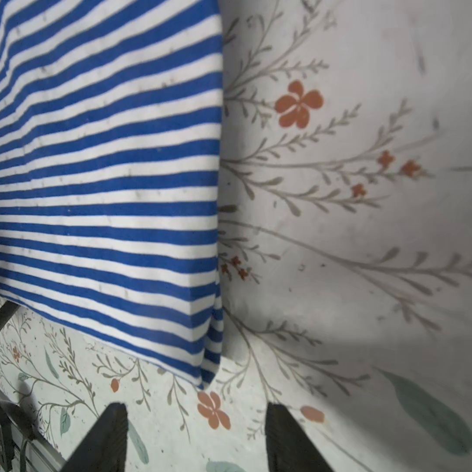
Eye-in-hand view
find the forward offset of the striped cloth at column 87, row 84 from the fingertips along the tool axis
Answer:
8cm more.
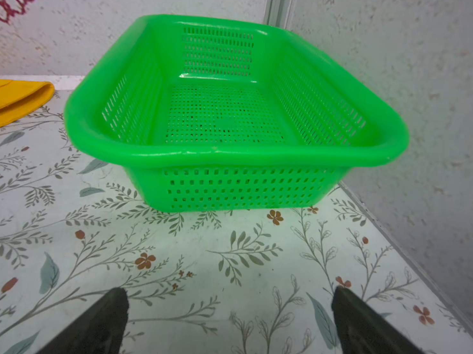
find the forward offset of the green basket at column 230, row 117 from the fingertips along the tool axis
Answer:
29cm more.
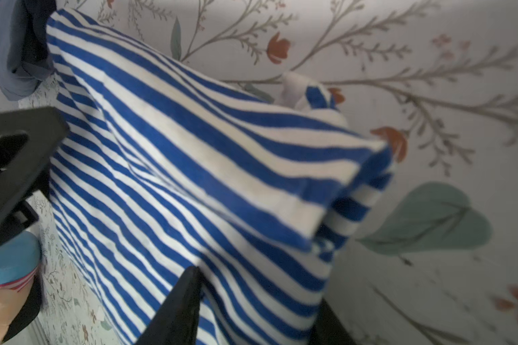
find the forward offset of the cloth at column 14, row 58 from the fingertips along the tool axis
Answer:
21cm more.
